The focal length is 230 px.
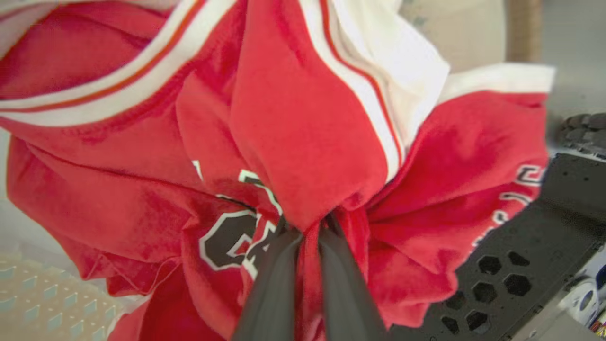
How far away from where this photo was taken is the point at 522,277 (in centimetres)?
46.2

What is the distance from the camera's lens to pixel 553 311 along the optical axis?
1.377 ft
